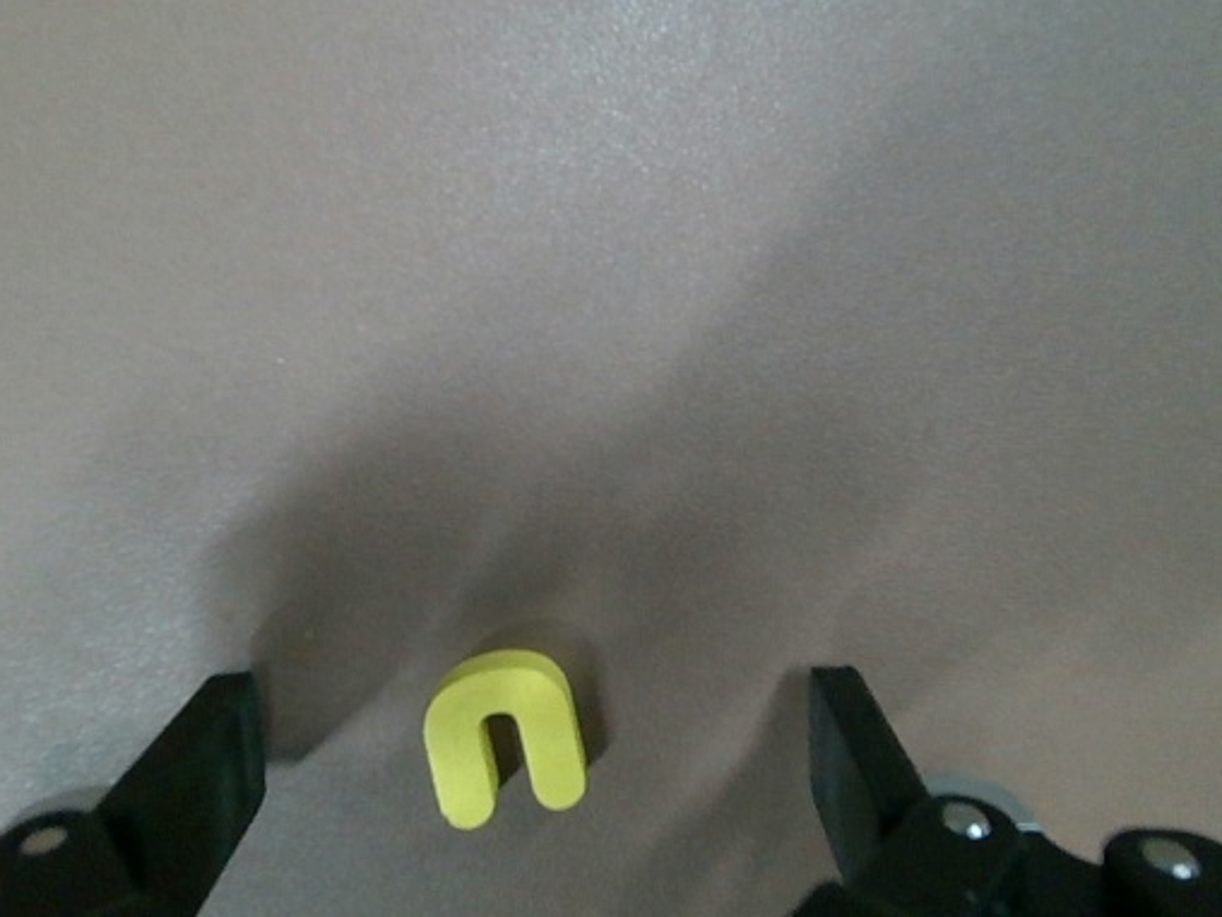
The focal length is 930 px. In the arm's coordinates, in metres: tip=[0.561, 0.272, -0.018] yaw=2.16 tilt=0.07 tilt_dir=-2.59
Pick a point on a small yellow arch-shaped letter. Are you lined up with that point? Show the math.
Small yellow arch-shaped letter: pixel (511, 687)
Where the gripper would land: (538, 682)
Gap right in the image ≈ -0.002 m
Gap up in the image ≈ 0.009 m
Image right, in the arm's axes = (cos(yaw), sin(yaw)) = (cos(2.16), sin(2.16)) = (-0.556, 0.831)
Image up, in the arm's axes = (-sin(yaw), cos(yaw)) = (-0.831, -0.556)
Move = gap right * image right + gap up * image up = -0.002 * (-0.556, 0.831) + 0.009 * (-0.831, -0.556) = (-0.006, -0.007) m
Target = tip + move = (0.561, 0.272) + (-0.006, -0.007) = (0.555, 0.265) m
Distance to move = sqrt((-0.006)^2 + (-0.007)^2) = 0.009 m
Lined up (within 0.02 m)? 0.009 < 0.02, so yes
